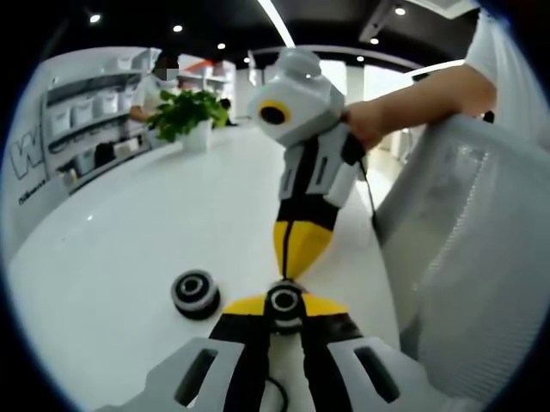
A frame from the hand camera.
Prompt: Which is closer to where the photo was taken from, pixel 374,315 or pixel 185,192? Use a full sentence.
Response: In the depth comparison of pixel 374,315 and pixel 185,192, the closer one is pixel 374,315.

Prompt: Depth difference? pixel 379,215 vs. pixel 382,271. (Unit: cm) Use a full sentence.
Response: Along the optical axis, pixel 379,215 lies beyond pixel 382,271 by 7.9 centimeters.

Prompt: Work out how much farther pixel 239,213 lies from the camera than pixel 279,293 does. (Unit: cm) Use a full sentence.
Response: Subtracting the depth of pixel 279,293 from that of pixel 239,213 gives 13.7 centimeters.

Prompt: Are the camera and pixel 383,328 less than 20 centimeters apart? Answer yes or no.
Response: yes

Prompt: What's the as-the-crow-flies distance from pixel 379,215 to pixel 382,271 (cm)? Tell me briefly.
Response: The 3D distance between pixel 379,215 and pixel 382,271 comes to 10.3 centimeters.

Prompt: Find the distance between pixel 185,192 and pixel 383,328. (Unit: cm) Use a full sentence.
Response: Measured point to point, pixel 185,192 and pixel 383,328 are 38.0 centimeters apart.

